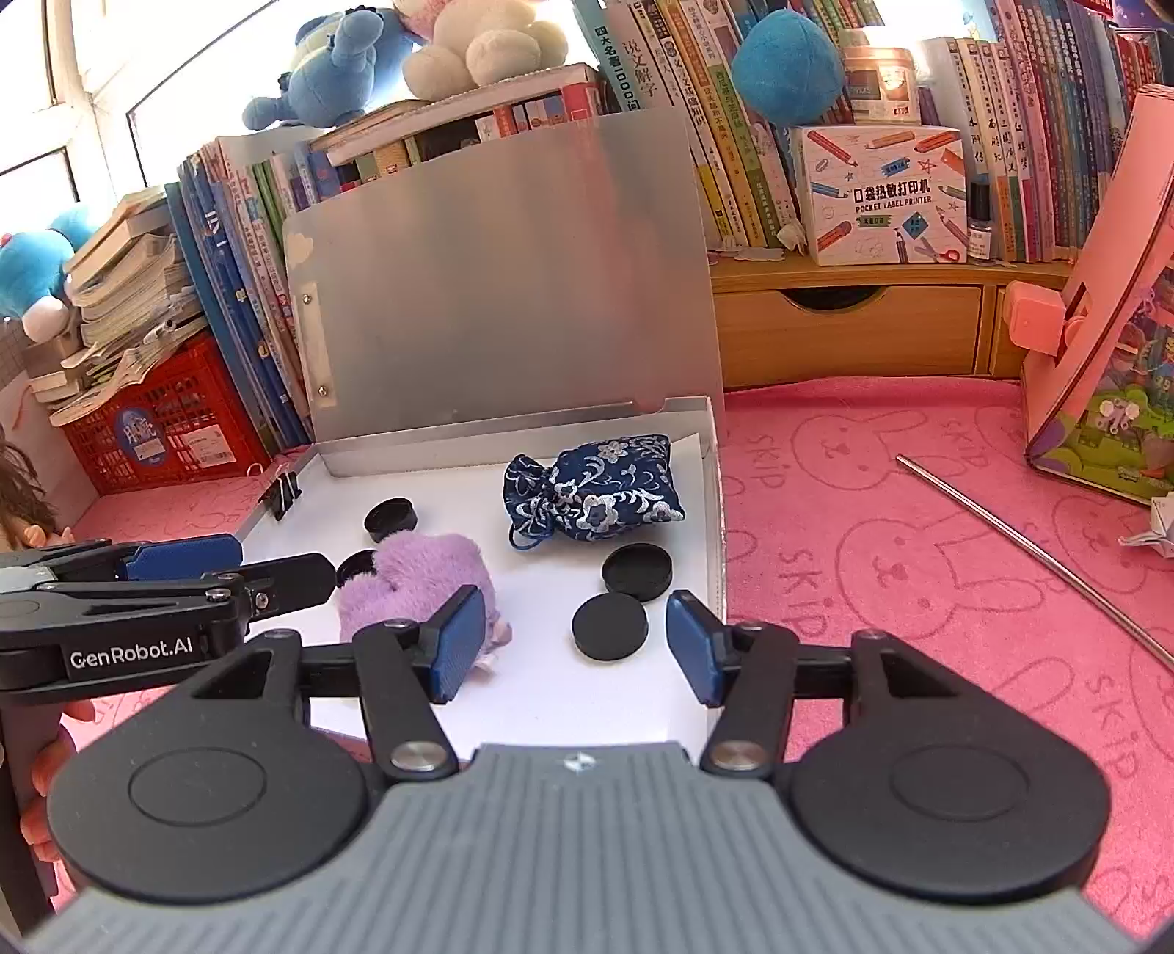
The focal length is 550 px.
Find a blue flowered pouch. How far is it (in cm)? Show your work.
Position in the image: (594, 487)
Opposite edges: (504, 506), (672, 478)
Size in the image = sqrt((672 - 504)**2 + (506 - 478)**2) = 170 px
Actual size ~ 8.9 cm
Depth = focal length * actual size / size in the image = 550 * 8.9 / 170 = 28.8 cm
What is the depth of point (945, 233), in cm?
28.8
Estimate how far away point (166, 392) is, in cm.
42.6
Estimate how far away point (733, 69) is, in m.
0.283
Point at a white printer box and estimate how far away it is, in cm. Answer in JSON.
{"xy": [888, 197], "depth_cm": 28.7}
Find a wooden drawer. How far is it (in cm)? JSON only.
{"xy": [843, 330], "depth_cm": 33.7}
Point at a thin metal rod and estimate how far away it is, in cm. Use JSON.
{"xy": [1028, 543], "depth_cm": 20.9}
